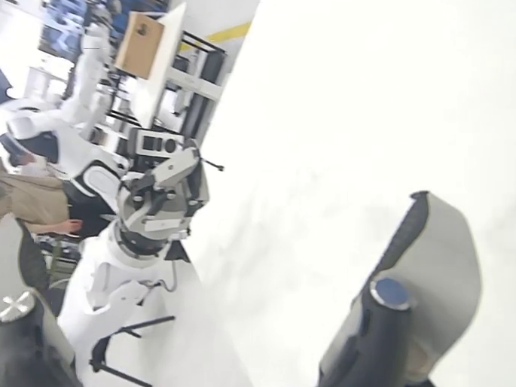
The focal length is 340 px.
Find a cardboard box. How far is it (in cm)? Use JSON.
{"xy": [144, 34], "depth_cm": 174.6}
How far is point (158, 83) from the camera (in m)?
1.628
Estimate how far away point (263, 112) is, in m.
0.536
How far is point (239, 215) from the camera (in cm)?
53.7
